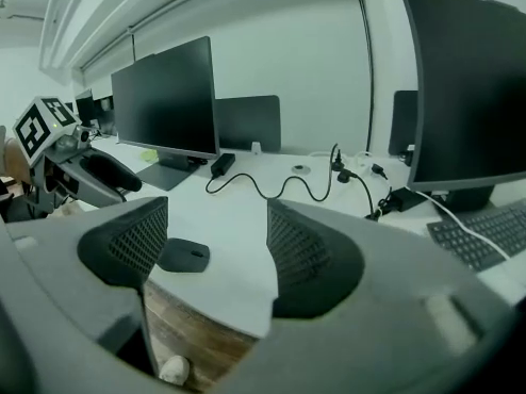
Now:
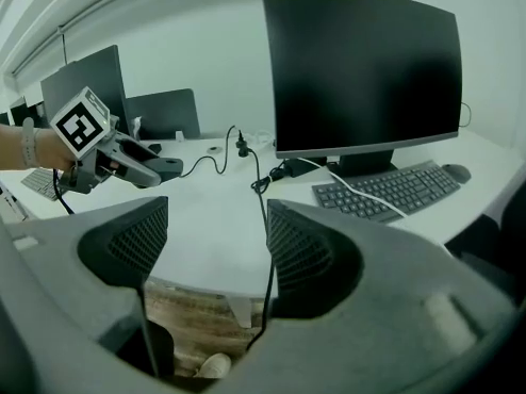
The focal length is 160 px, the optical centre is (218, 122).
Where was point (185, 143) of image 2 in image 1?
[263, 156]
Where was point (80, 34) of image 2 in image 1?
[151, 34]
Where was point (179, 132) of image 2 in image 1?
[256, 143]
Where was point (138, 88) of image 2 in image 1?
hidden
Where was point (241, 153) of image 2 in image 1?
[341, 178]
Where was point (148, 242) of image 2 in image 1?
on the gripper
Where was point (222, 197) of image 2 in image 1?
hidden
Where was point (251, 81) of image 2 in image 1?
[338, 92]
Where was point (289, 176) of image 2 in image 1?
[397, 209]
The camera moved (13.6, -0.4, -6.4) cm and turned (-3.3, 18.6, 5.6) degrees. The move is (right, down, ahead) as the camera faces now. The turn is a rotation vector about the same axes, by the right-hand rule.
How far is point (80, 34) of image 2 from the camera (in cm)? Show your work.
Same point in image 1: (151, 34)
Lens distortion: too large to triangulate
Depth by eye ≈ 97.3 cm
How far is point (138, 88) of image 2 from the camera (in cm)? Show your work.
Same point in image 1: hidden, so can't triangulate
Depth by eye ≈ 101.9 cm
